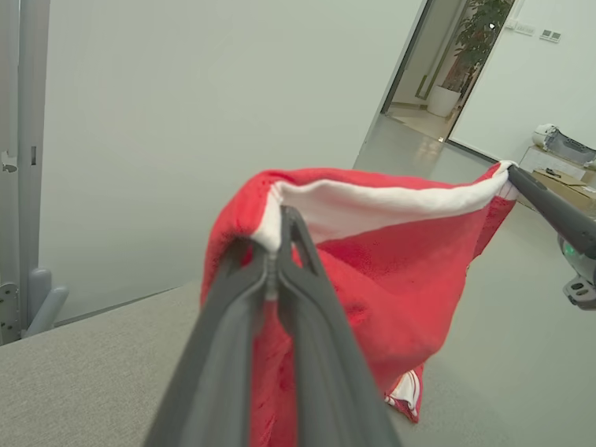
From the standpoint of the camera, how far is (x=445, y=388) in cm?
65.1

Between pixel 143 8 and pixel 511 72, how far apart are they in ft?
13.202

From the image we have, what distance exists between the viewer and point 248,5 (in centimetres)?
72.9

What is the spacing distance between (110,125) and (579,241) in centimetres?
67.9

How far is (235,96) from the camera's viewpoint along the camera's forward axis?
0.828 meters

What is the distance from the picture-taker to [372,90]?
1.202m

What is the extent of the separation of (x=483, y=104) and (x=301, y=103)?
3615mm

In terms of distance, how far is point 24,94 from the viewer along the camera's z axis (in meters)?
0.527

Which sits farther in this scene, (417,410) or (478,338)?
(478,338)

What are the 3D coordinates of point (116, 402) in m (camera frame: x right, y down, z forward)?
(-0.203, 0.202, 0.422)

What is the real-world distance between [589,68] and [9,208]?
425.6 cm

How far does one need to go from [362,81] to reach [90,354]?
3.284ft

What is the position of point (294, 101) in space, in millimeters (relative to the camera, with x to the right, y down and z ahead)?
(-8, -316, 974)

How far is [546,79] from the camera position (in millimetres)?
3555

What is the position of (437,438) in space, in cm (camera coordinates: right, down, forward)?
(19.0, 29.5, 56.0)

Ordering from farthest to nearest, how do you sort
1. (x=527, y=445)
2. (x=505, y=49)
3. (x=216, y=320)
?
(x=505, y=49), (x=527, y=445), (x=216, y=320)

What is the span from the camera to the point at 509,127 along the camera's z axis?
3872mm

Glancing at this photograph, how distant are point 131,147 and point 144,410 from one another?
19.07 inches

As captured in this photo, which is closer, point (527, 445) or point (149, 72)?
point (149, 72)

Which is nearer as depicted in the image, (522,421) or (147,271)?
(147,271)

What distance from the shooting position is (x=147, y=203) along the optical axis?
810 mm

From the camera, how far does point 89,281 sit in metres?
0.810

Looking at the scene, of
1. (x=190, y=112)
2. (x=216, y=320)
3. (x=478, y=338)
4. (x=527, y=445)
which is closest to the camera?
(x=216, y=320)
